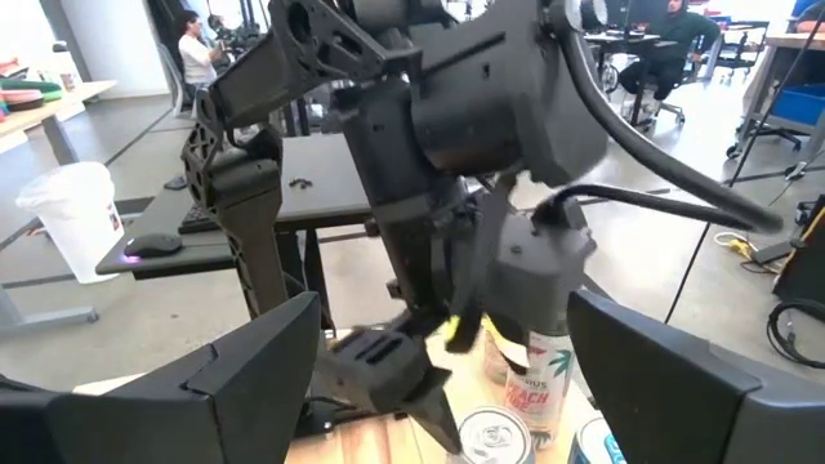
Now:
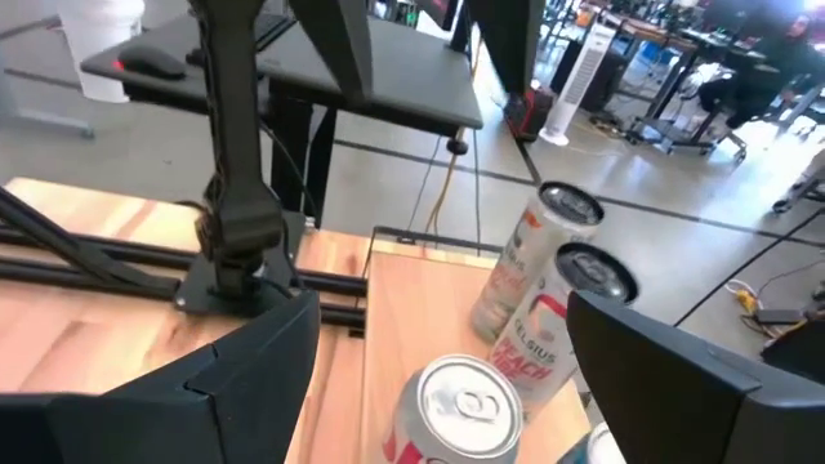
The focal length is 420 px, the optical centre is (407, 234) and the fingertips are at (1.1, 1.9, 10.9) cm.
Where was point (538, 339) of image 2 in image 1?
[531, 375]
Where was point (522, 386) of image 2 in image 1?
[534, 411]
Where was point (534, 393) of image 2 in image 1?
[543, 414]
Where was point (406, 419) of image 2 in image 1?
[453, 460]
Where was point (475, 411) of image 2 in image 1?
[496, 441]
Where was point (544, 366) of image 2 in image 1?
[542, 392]
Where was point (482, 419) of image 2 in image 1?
[504, 445]
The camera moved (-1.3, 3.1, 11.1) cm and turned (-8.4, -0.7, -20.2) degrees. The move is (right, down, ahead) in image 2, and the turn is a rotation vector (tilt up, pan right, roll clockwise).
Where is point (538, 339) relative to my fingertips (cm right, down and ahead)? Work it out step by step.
Match in image 1: (531, 375)
Lens distortion: small
Without the rotation = (531, 375) rotated by (8.4, 0.7, 20.2) degrees = (487, 344)
Shift in x = 487 - 538 = -51 px
Pixels from centre = 487 - 407 = 80 px
Depth = (focal length * move right - pixels from centre * move ahead) / shift = (420 * (-1.3) - 80 * 11.1) / (-51) = (-546 - 888) / (-51) = -1434 / (-51) = 28.1 cm
Right of the camera = (x - centre x) * depth / focal length = (538 - 407) * 28.1 / 420 = 8.8 cm
Down from the camera = (y - centre y) * depth / focal length = (339 - 234) * 28.1 / 420 = 7.0 cm
Offset = (right, down, depth) - fingertips = (8.8, 7.0, 28.1) - (1.1, 1.9, 10.9) = (7.7, 5.1, 17.2) cm
Between the fingers? no
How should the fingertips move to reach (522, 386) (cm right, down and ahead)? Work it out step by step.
Match in image 1: (534, 411)
Lens distortion: small
Without the rotation = (534, 411) rotated by (8.4, 0.7, 20.2) degrees = (477, 375)
Shift in x = 477 - 522 = -45 px
Pixels from centre = 477 - 407 = 70 px
Depth = (focal length * move right - pixels from centre * move ahead) / shift = (420 * (-1.3) - 70 * 11.1) / (-45) = (-546 - 777) / (-45) = -1323 / (-45) = 29.4 cm
Right of the camera = (x - centre x) * depth / focal length = (522 - 407) * 29.4 / 420 = 8.1 cm
Down from the camera = (y - centre y) * depth / focal length = (386 - 234) * 29.4 / 420 = 10.6 cm
Offset = (right, down, depth) - fingertips = (8.1, 10.6, 29.4) - (1.1, 1.9, 10.9) = (7.0, 8.7, 18.5) cm
Between the fingers? no
